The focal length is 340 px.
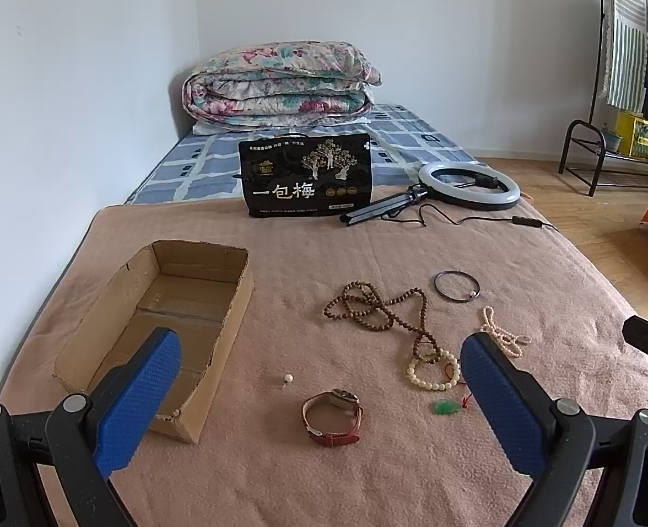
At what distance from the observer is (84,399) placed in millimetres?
68

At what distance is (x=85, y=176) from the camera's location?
57.2 cm

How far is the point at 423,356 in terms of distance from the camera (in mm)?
376

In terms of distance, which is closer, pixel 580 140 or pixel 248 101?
pixel 248 101

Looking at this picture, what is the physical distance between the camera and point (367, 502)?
246mm

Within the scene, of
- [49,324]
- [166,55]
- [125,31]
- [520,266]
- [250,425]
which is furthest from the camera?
[166,55]

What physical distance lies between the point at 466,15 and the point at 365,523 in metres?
2.04

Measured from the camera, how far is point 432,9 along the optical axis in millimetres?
1329

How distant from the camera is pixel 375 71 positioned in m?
1.12

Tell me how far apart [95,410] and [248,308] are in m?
0.38

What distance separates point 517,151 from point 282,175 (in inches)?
74.84

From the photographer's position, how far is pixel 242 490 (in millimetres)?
254

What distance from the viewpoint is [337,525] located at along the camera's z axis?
0.23 metres

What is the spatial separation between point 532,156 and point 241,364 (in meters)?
2.25

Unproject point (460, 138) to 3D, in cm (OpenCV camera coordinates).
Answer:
(80.5, -71.5, 177.9)

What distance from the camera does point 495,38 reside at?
1419mm

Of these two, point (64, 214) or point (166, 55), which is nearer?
point (64, 214)

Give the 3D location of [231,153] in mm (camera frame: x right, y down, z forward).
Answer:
(-286, -335, 982)

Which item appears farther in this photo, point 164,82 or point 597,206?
point 597,206

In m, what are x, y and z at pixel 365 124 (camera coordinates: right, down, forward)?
(0.161, -0.534, 1.237)

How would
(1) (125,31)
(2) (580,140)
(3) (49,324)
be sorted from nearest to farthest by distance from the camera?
1. (3) (49,324)
2. (1) (125,31)
3. (2) (580,140)

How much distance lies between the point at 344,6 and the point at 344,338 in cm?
160.9

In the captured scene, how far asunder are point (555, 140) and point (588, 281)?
1.94 m
